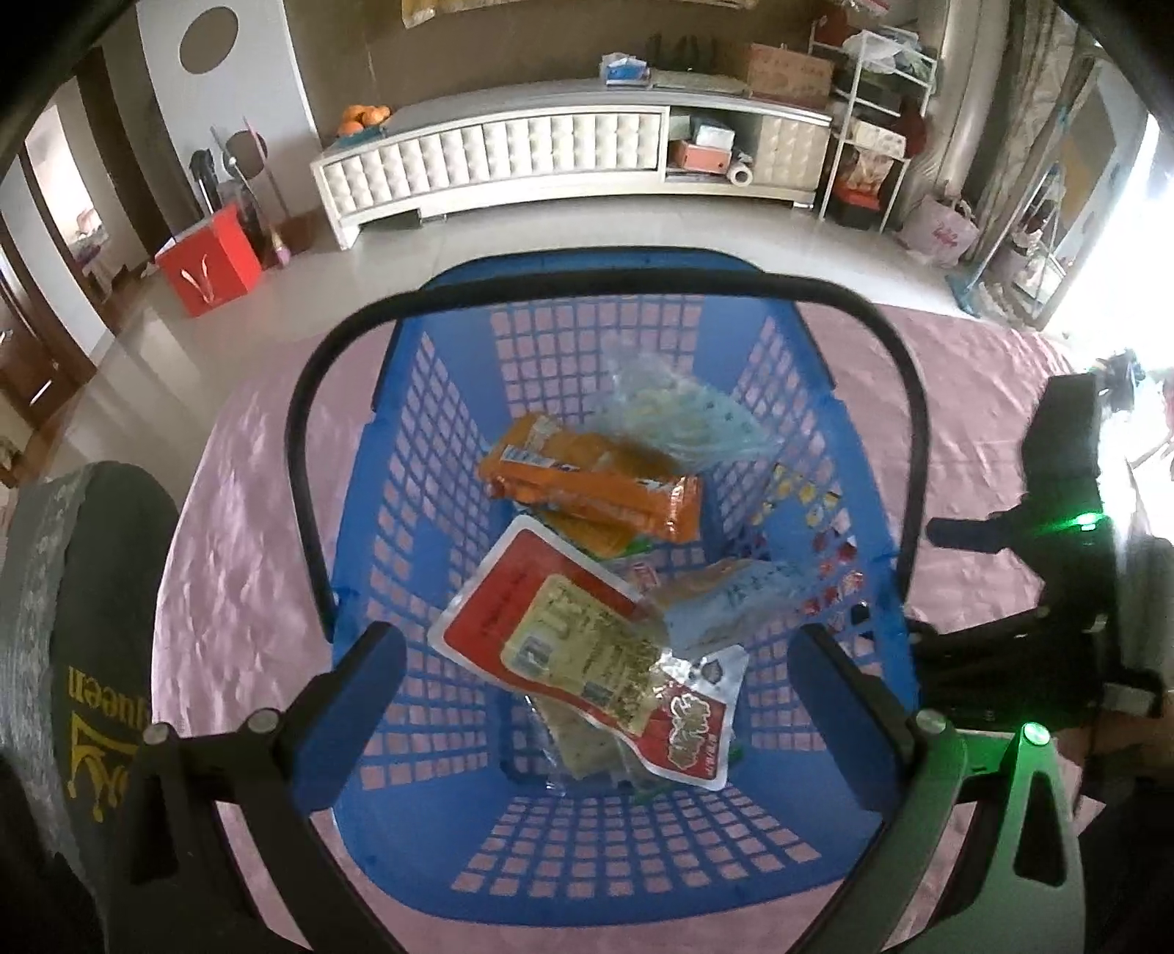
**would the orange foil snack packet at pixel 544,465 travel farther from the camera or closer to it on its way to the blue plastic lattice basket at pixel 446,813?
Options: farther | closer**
closer

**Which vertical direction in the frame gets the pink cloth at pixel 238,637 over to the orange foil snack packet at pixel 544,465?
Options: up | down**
up

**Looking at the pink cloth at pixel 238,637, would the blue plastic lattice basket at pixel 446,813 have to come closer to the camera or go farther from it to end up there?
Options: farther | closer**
farther

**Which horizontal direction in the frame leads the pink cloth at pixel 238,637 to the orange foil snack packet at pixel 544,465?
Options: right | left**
right

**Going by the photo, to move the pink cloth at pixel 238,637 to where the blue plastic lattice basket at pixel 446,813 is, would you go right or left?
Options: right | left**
right

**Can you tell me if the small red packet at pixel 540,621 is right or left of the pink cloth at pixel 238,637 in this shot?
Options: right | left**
right

